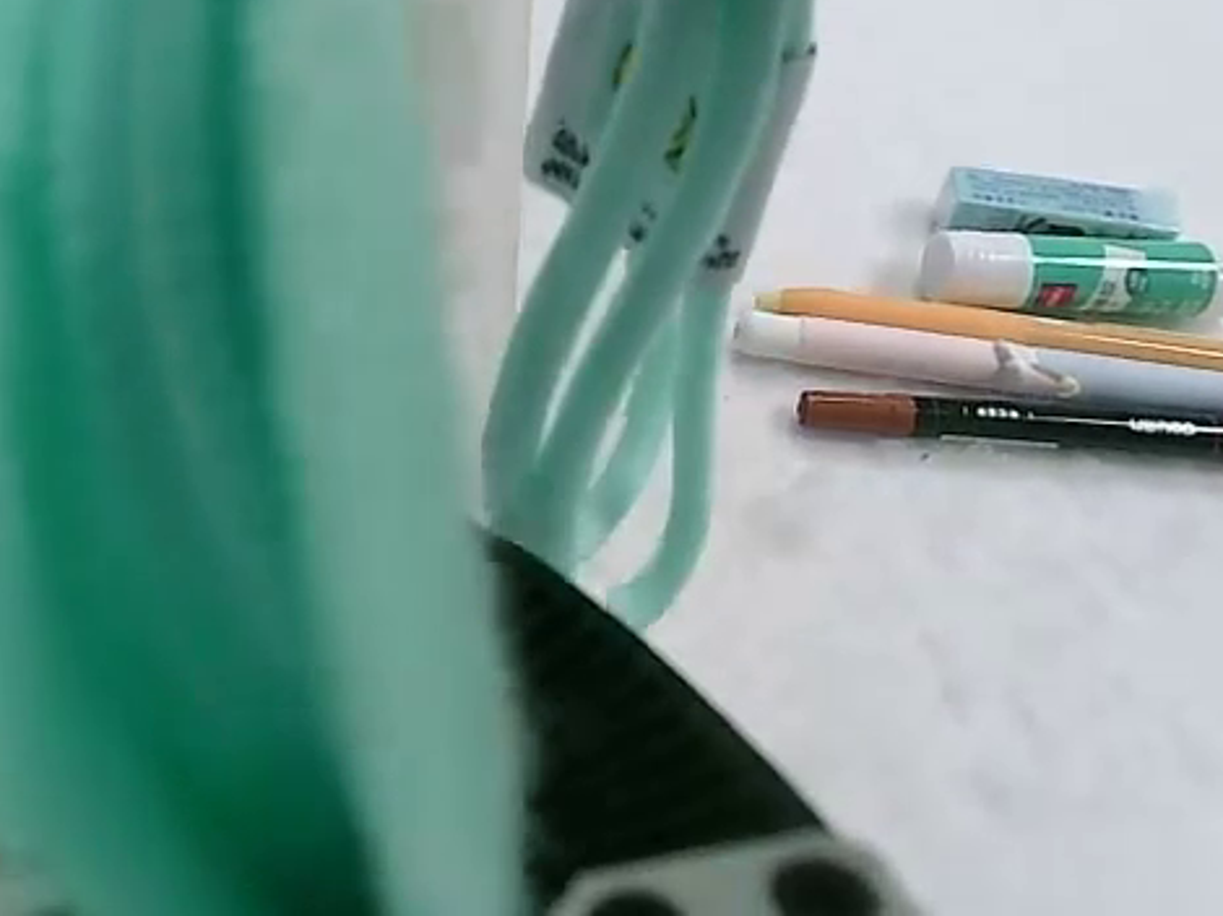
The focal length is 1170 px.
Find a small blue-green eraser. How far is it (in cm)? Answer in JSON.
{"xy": [1052, 204], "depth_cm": 31.7}
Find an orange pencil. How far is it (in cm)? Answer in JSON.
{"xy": [1094, 339], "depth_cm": 28.8}
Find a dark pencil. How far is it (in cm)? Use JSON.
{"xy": [1068, 422], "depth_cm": 27.3}
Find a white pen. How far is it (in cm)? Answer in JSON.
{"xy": [867, 350], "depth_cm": 28.9}
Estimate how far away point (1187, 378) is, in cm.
27.8
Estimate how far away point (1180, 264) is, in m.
0.298
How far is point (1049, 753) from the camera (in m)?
0.230
